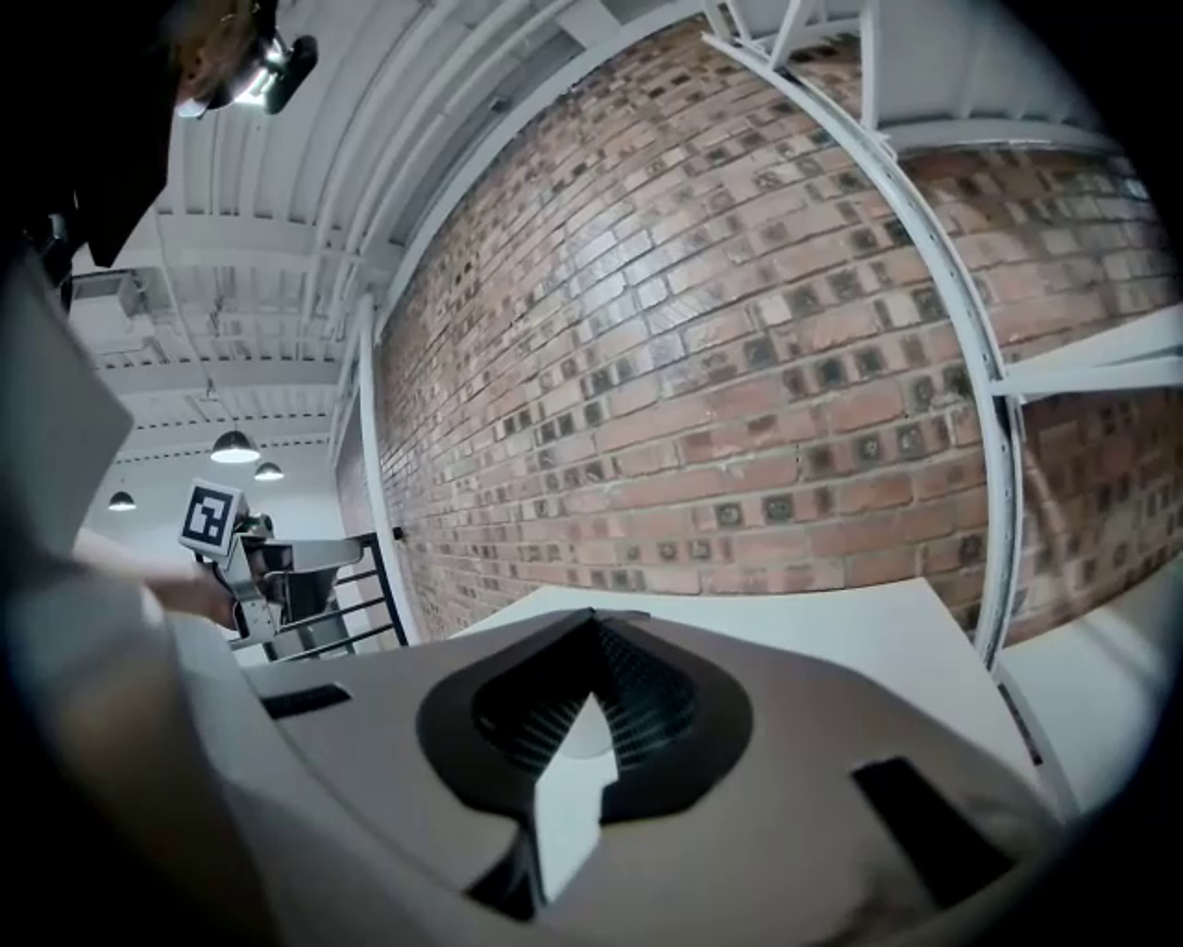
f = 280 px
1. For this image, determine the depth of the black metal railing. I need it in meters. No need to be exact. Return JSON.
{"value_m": 1.43}
